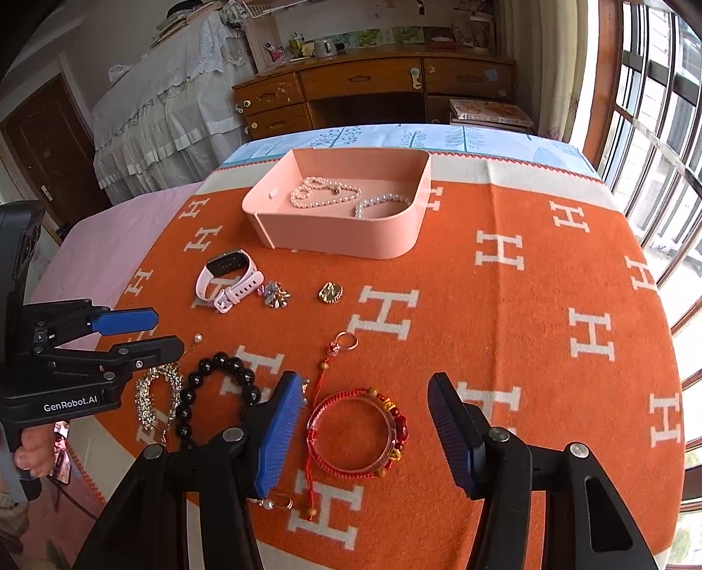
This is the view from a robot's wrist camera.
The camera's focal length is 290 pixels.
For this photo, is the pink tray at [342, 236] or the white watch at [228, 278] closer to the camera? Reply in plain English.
When the pink tray at [342, 236] and the white watch at [228, 278] are compared by distance to the camera, the closer is the pink tray.
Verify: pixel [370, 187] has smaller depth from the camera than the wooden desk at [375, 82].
Yep.
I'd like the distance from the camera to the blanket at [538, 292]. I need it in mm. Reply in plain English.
The blanket at [538, 292] has a depth from the camera of 200 millimetres.
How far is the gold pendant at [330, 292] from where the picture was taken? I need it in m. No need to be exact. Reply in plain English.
Looking through the camera, the gold pendant at [330, 292] is about 0.24 metres away.
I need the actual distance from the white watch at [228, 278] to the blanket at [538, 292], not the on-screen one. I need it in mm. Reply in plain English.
The real-world distance between the white watch at [228, 278] and the blanket at [538, 292] is approximately 295 millimetres.
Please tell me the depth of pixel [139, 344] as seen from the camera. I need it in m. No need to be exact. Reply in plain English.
The range from the camera to pixel [139, 344] is 0.14 metres.
